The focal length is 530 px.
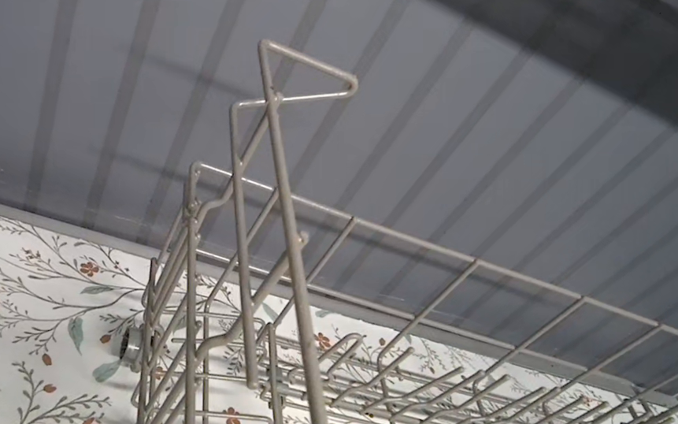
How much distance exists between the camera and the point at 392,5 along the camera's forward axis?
0.440m

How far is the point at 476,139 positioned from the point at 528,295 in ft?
0.782

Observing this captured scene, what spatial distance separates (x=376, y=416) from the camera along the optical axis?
0.501 meters

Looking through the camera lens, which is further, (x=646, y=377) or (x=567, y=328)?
(x=646, y=377)

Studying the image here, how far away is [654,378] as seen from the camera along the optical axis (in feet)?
2.789

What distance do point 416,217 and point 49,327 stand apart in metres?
0.369

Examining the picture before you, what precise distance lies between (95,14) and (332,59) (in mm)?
185

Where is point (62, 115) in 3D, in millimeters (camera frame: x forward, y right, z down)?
(418, -231, -78)

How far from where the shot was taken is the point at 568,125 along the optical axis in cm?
54.3

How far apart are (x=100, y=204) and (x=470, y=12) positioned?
34.0cm

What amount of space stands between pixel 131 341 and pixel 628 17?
1.433ft

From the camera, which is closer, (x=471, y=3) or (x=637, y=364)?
(x=471, y=3)

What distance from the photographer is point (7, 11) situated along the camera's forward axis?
36.3cm

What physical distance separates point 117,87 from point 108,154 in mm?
62

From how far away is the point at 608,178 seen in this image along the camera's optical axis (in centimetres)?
59.2

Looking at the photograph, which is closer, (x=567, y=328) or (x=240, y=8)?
(x=240, y=8)

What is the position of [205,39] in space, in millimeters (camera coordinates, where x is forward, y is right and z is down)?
(416, -105, -122)

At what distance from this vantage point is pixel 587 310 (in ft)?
2.377

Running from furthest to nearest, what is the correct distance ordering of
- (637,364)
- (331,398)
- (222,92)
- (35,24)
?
(637,364), (331,398), (222,92), (35,24)

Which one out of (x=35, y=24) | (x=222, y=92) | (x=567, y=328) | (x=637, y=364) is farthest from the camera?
(x=637, y=364)

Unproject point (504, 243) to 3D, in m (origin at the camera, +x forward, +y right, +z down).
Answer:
(0.625, 0.164, 0.037)

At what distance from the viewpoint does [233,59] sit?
0.431 m

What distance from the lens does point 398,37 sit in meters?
0.455
